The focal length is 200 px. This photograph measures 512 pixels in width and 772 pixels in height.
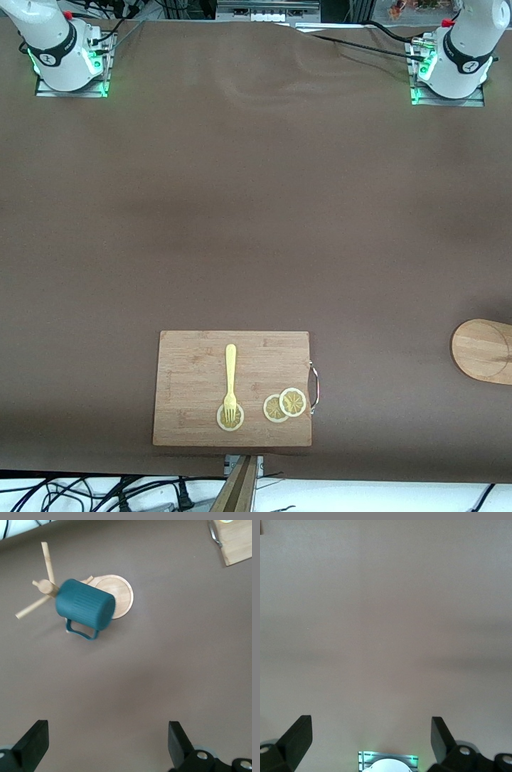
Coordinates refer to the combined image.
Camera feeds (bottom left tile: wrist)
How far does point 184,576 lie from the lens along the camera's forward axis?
2.156 ft

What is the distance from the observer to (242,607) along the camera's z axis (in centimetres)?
68.0

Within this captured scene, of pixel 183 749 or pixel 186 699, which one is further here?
pixel 186 699

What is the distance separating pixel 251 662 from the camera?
2.297 ft

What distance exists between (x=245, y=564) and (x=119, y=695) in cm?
59.3

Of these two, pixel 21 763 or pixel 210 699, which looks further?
pixel 210 699

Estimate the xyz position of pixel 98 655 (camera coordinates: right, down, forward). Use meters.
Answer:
(-0.092, 0.032, 0.663)

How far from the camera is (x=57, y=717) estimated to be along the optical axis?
67.3 centimetres

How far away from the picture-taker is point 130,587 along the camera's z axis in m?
0.64

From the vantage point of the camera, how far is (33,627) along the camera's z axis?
0.64m

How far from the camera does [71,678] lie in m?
0.66

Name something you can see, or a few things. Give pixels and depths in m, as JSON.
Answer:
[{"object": "rack", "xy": [120, 596], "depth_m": 0.641}, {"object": "cup", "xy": [84, 604], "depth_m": 0.379}]

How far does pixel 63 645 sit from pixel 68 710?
8.61 inches

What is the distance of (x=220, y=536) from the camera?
2.099 ft

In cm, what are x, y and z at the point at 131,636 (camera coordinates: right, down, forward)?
(1.6, -3.0, 66.4)

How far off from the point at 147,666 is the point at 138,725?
0.21m

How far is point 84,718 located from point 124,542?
1.916 feet

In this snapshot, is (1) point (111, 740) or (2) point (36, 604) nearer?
(2) point (36, 604)
